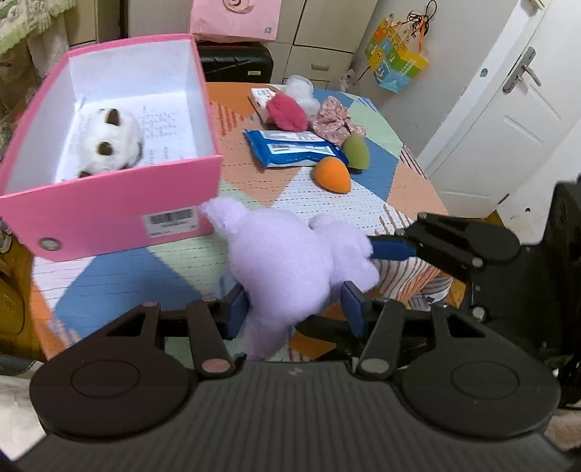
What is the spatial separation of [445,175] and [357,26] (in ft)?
2.68

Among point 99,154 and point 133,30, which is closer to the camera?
point 99,154

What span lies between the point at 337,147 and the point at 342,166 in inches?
2.36

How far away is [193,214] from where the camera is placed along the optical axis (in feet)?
0.75

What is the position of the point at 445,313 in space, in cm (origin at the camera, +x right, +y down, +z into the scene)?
(5.6, 3.3, 8.5)

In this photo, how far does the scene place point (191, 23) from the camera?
67.9 cm

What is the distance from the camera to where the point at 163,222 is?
22.0 centimetres

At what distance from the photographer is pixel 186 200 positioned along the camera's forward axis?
8.17 inches

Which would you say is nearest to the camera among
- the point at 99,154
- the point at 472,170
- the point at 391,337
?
the point at 391,337

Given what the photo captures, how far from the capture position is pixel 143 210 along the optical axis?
19.5 cm

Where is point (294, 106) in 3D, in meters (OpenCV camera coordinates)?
(0.002, -0.164, 0.354)

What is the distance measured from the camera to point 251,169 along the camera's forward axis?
33.6 cm

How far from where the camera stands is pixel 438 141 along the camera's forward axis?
34.02 inches

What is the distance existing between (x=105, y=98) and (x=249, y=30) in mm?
667

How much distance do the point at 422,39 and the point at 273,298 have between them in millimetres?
1062

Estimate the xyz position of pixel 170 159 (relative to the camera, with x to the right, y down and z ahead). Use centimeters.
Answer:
(-15.4, -8.1, 30.7)

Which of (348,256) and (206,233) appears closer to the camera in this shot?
(348,256)

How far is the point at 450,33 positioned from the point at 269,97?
77.6cm

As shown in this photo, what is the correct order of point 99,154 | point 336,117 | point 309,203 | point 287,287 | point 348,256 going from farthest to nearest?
point 336,117 → point 309,203 → point 99,154 → point 348,256 → point 287,287

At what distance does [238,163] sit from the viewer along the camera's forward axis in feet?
1.10

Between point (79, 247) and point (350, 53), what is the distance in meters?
1.38

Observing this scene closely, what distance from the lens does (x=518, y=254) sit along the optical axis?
0.458ft

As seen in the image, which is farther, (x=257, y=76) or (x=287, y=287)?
(x=257, y=76)
